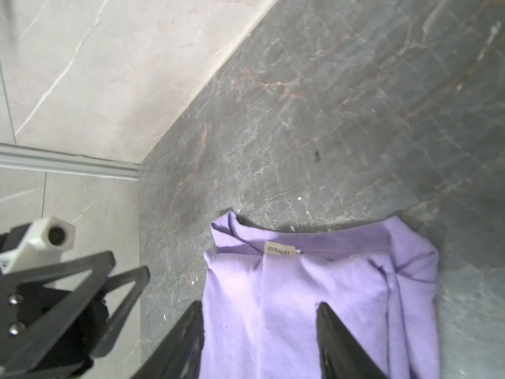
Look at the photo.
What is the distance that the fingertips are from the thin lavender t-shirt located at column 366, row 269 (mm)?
84
